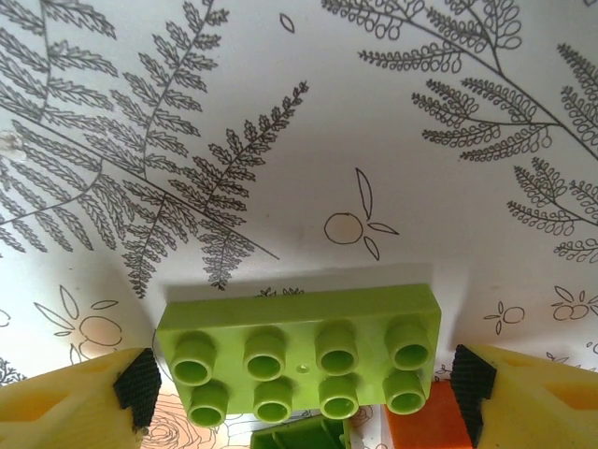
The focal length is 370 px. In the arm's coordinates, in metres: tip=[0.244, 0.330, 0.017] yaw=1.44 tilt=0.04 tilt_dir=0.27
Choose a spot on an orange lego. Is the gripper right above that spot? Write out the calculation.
Orange lego: at (425, 426)
Spot straight below the gripper: (306, 363)
Error right in the picture: about 0.030 m
Error up in the picture: about -0.015 m
Picture right, in the arm's axes = (cos(yaw), sin(yaw)) = (cos(1.44), sin(1.44)) = (0.130, 0.991)
Picture up, in the arm's axes = (-sin(yaw), cos(yaw)) = (-0.991, 0.130)
Move = error right * picture right + error up * picture up = 0.030 * (0.130, 0.991) + (-0.015) * (-0.991, 0.130) = (0.019, 0.028) m
Target = tip + move = (0.244, 0.330) + (0.019, 0.028) = (0.263, 0.358) m
Distance to move = sqrt(0.019^2 + 0.028^2) = 0.034 m
Lined up (within 0.02 m)? 0.034 >= 0.02, so no
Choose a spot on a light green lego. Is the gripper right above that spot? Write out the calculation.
Light green lego: at (299, 359)
Spot straight below the gripper: (306, 363)
Error right in the picture: about -0.001 m
Error up in the picture: about 0.007 m
Picture right, in the arm's axes = (cos(yaw), sin(yaw)) = (cos(1.44), sin(1.44)) = (0.130, 0.991)
Picture up, in the arm's axes = (-sin(yaw), cos(yaw)) = (-0.991, 0.130)
Move = error right * picture right + error up * picture up = -0.001 * (0.130, 0.991) + 0.007 * (-0.991, 0.130) = (-0.007, 0.000) m
Target = tip + move = (0.244, 0.330) + (-0.007, 0.000) = (0.237, 0.330) m
Distance to move = sqrt((-0.007)^2 + 0.000^2) = 0.007 m
Lined up (within 0.02 m)? 0.007 < 0.02, so yes
